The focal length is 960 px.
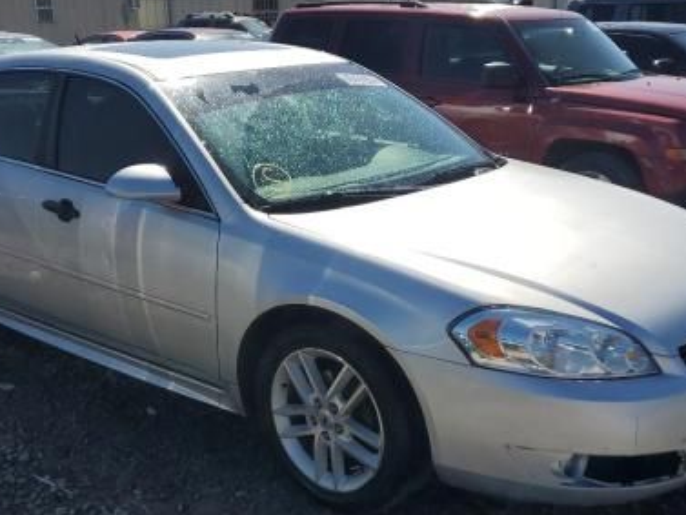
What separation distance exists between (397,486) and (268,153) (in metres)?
1.45

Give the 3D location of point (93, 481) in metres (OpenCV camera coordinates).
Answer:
(-1.00, 0.90, 3.82)

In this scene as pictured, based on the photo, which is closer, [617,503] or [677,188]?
[617,503]

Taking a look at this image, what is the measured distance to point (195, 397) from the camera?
386cm

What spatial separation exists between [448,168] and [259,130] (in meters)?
0.87

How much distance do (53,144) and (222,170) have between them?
1.07m

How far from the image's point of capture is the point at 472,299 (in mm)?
3099

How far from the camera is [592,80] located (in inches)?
300

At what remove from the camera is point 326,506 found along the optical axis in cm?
352

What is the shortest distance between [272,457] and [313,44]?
5050 mm

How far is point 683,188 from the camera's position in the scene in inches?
267

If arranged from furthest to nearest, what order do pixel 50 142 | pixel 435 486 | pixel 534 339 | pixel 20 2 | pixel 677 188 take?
pixel 20 2, pixel 677 188, pixel 50 142, pixel 435 486, pixel 534 339

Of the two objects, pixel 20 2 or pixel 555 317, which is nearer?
pixel 555 317

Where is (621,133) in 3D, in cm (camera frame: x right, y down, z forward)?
(200, -89, 696)

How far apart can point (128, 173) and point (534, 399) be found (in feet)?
5.75

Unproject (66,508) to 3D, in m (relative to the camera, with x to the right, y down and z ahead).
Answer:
(-1.06, 0.96, 3.62)

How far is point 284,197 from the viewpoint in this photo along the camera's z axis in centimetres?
372

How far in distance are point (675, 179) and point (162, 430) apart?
4230 mm

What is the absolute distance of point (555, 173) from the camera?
4571 mm

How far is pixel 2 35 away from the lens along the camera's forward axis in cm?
1340

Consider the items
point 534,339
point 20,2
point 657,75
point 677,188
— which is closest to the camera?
point 534,339

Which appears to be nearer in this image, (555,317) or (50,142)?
(555,317)

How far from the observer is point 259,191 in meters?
3.73
